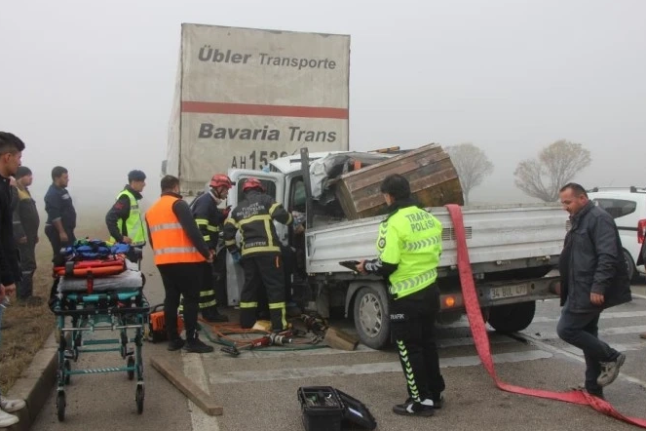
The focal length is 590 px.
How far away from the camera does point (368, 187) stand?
636 centimetres

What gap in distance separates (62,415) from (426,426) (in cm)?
256

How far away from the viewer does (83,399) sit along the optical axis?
469 cm

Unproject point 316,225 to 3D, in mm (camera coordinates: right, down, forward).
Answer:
(-83, 124, 7148)

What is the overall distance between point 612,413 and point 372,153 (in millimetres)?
4316

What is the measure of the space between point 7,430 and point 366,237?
3267 millimetres

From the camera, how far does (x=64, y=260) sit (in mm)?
4333

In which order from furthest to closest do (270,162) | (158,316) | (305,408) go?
(270,162), (158,316), (305,408)

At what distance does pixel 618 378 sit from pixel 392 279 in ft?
8.10

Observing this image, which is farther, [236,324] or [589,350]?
[236,324]

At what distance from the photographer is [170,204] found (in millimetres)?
5834

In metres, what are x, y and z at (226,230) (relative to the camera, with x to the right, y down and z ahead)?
(-1.13, 0.18, 6.92)

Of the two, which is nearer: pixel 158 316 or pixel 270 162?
pixel 158 316

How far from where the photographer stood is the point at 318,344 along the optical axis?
6.35m

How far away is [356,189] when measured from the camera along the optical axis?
6.31 meters

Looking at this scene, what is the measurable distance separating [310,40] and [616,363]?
21.7ft

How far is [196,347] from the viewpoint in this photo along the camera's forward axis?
5958 millimetres

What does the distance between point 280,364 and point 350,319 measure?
2012 mm

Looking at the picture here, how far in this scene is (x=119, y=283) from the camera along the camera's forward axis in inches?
168

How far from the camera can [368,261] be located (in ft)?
14.3

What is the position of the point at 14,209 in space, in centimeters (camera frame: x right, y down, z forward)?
(-388, -8, 745)

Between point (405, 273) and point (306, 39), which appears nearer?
point (405, 273)

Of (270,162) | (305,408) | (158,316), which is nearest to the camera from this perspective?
(305,408)
